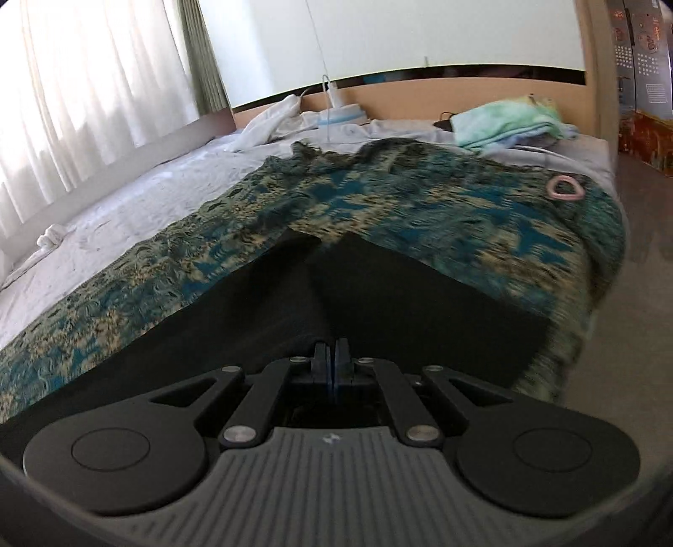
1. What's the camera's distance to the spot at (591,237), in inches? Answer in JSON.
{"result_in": 9.6}
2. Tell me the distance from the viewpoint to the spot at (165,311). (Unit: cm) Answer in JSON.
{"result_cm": 31.6}
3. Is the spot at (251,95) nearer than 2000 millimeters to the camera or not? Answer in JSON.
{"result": true}
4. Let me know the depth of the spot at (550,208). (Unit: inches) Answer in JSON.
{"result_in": 10.8}
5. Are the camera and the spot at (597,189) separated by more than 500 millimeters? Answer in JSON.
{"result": false}
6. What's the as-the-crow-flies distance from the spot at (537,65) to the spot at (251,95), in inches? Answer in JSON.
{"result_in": 46.3}
